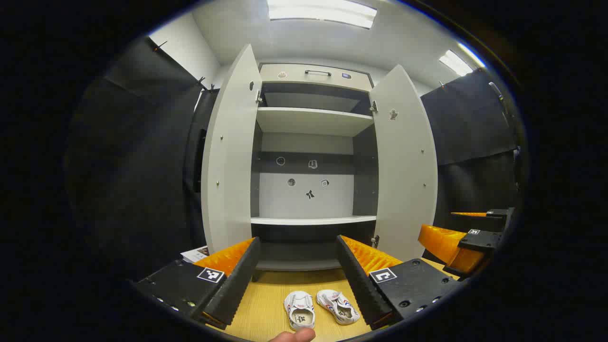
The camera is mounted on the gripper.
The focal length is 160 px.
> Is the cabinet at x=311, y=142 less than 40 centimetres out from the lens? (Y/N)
N
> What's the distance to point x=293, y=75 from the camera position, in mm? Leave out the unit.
532
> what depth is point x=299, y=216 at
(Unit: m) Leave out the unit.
0.754
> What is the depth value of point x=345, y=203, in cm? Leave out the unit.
77.5
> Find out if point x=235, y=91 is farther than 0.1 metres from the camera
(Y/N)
Y
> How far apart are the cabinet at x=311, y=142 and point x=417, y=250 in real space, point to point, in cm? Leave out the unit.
71.0
